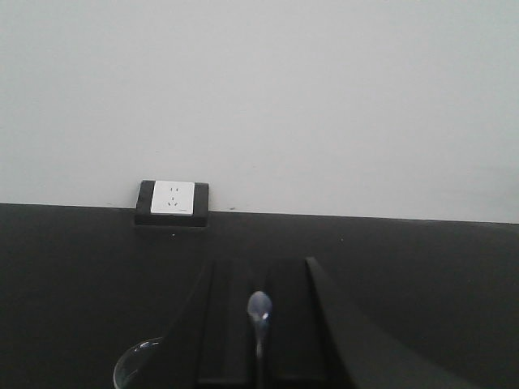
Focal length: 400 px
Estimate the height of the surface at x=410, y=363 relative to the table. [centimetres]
30.9cm
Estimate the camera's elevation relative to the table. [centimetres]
35.9cm
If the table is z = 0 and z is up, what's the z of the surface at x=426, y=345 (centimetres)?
0.0cm
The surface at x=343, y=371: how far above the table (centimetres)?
30.8cm
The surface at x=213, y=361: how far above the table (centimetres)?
30.3cm
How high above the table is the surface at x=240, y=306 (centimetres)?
30.2cm
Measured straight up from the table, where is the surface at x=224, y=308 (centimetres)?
30.2cm
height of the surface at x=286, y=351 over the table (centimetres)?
30.3cm
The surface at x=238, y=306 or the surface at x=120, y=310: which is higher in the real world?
The surface at x=238, y=306
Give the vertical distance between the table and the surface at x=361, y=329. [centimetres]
30.6cm
